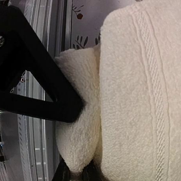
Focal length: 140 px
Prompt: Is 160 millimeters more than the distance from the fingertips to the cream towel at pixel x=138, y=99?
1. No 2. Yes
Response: 2

